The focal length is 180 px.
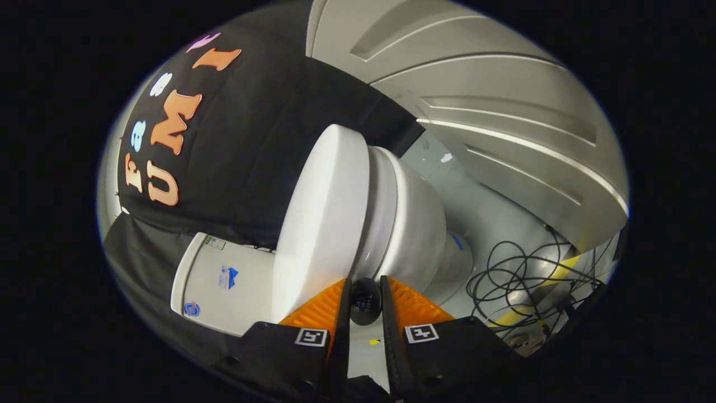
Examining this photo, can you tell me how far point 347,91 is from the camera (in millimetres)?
769

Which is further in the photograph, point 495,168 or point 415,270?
point 495,168

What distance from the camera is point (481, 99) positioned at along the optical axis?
0.399 feet

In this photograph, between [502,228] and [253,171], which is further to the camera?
[253,171]

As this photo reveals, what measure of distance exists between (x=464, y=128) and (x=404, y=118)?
2.913ft

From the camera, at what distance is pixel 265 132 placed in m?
0.80

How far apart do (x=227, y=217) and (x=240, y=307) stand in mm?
1100

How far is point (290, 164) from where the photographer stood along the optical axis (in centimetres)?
98.9

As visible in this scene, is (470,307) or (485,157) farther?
(470,307)

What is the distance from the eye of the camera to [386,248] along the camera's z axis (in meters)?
0.14

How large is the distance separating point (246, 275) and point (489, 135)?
60.9 cm

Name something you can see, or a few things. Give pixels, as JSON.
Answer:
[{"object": "small black knob", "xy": [364, 302]}]

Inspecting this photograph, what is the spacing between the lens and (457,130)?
23.5 cm

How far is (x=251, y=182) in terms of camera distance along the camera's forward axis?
3.208ft

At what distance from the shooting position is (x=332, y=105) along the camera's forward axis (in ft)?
2.66

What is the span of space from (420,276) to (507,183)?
0.28m

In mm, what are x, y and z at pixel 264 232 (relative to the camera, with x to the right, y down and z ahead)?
(-805, 261, 1303)

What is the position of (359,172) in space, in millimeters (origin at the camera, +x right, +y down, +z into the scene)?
(-3, -29, 144)
